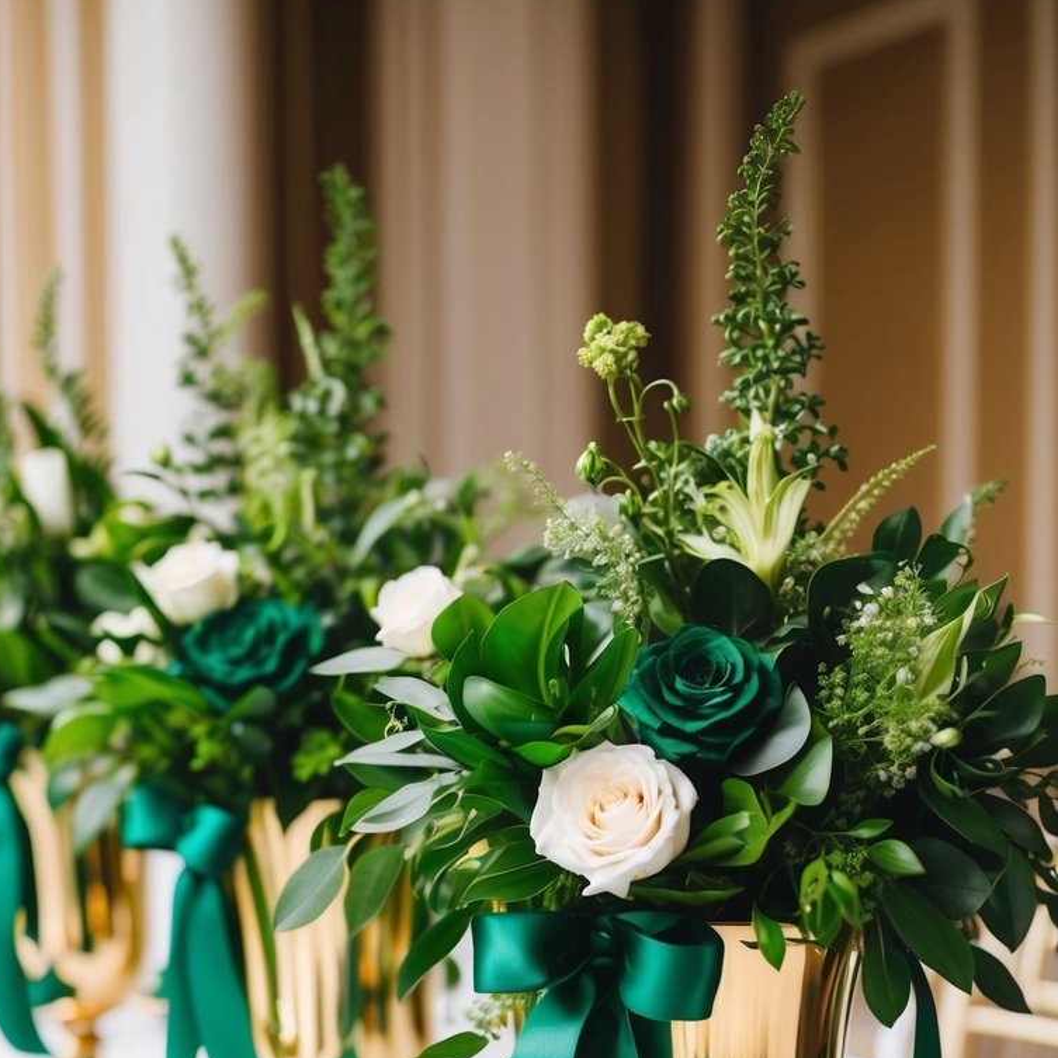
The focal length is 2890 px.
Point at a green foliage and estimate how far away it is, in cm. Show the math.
Pixel: (766, 301)
Edges: (773, 106), (797, 468)
Size in pixels = √((797 - 773)² + (468 - 106)²) = 363 px
True size ≈ 15.1 cm
Depth = focal length · true size / size in pixels = 2890 · 15.1 / 363 = 120.2 cm
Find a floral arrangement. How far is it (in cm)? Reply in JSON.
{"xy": [252, 645], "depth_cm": 151.0}
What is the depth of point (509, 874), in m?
1.17
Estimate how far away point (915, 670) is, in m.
1.14
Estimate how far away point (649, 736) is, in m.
1.15
